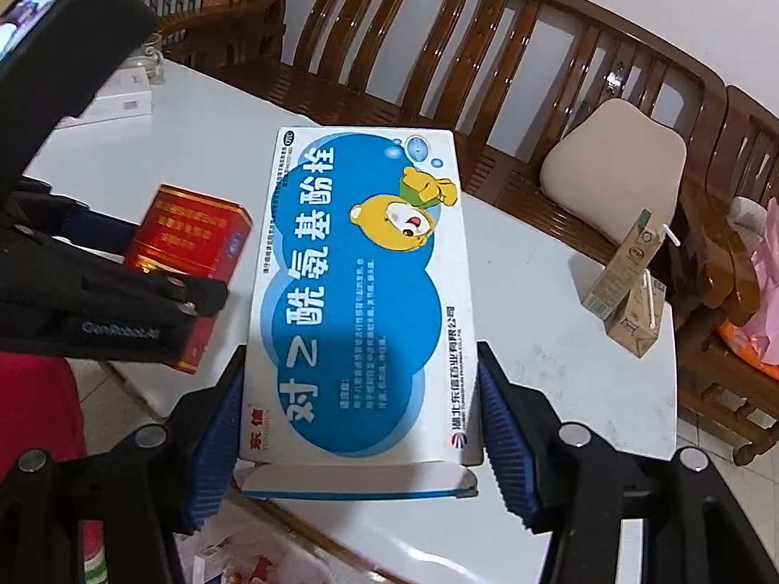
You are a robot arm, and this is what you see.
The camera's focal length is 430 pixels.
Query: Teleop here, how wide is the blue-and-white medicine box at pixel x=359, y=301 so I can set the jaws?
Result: 59 mm.
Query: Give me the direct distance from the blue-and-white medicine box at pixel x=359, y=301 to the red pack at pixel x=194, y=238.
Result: 126 mm.
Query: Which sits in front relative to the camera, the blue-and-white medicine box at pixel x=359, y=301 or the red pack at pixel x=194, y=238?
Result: The blue-and-white medicine box.
